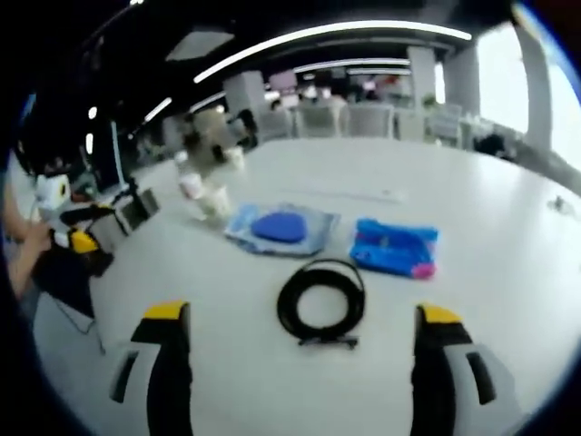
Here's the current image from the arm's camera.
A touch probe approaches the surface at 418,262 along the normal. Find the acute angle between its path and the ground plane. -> about 80 deg
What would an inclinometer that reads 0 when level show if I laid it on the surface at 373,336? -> about 0 deg
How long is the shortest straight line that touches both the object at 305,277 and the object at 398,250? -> about 1.3 cm
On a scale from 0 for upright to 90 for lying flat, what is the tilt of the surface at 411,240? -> about 44 deg
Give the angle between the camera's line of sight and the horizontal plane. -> about 33 deg
